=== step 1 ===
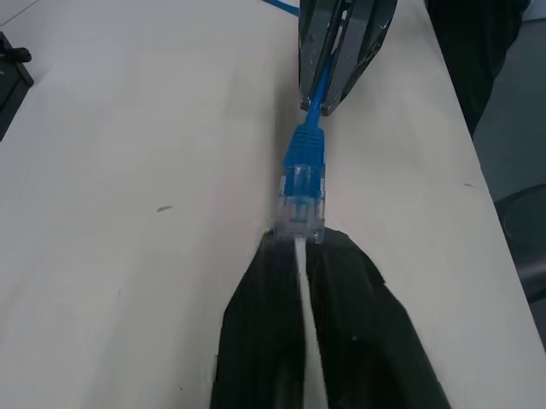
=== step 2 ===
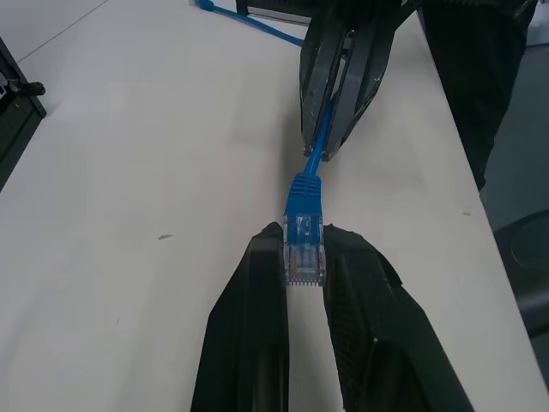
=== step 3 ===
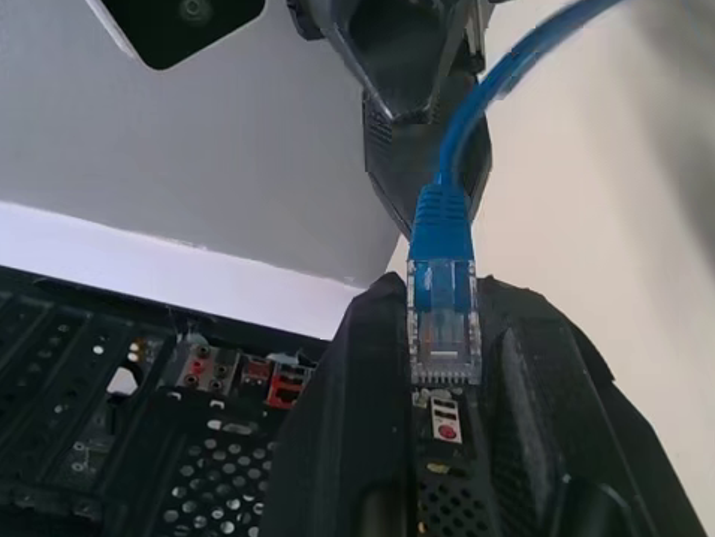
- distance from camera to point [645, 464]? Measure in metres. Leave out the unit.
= 0.062
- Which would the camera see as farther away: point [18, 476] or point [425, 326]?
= point [18, 476]
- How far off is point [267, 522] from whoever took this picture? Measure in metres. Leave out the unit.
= 0.064
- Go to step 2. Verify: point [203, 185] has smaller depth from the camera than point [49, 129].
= yes
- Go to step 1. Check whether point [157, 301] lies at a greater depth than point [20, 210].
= no
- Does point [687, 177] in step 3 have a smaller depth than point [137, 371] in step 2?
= no
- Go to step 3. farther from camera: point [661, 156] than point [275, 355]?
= no
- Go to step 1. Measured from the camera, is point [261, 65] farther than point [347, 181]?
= yes
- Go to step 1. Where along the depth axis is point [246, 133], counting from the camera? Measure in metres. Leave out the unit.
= 0.205
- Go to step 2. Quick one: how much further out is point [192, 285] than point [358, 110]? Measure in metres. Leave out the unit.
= 0.043
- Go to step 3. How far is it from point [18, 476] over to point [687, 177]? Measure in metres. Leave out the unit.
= 0.273
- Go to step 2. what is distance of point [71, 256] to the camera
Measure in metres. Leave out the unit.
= 0.171
